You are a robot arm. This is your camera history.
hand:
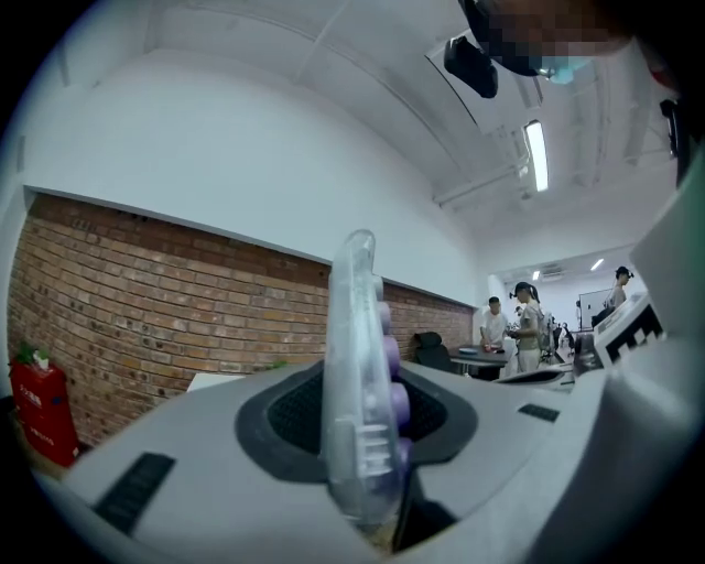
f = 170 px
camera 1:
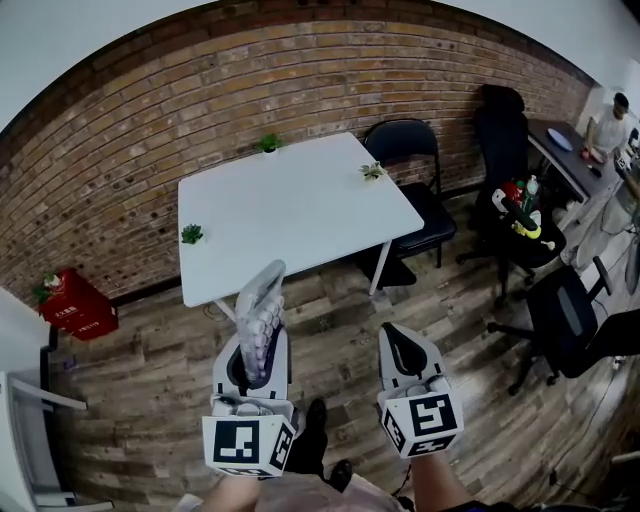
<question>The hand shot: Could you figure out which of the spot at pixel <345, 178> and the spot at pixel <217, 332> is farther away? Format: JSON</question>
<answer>{"answer": "spot at pixel <345, 178>"}</answer>
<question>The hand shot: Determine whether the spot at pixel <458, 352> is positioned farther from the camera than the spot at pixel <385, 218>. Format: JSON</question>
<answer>{"answer": true}</answer>
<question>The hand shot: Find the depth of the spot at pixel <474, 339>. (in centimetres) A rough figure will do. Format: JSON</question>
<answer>{"answer_cm": 271}</answer>
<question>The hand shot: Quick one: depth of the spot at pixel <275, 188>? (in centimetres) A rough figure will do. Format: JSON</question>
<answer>{"answer_cm": 77}</answer>
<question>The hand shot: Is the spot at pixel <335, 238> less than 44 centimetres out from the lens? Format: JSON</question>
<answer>{"answer": false}</answer>
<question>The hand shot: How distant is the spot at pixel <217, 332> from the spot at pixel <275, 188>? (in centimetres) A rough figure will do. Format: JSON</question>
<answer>{"answer_cm": 79}</answer>
